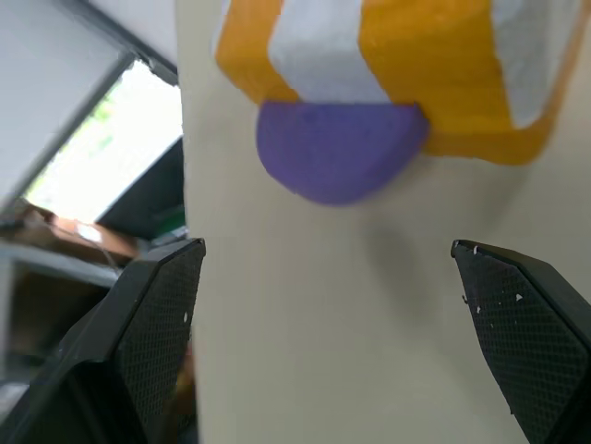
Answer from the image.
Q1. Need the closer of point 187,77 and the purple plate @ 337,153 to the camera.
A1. purple plate @ 337,153

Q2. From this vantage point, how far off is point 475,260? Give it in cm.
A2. 9.2

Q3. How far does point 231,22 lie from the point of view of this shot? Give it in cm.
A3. 18.9

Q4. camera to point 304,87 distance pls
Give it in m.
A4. 0.184

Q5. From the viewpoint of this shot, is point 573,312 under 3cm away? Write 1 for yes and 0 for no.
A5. 0

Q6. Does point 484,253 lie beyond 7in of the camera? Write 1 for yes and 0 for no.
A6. 0

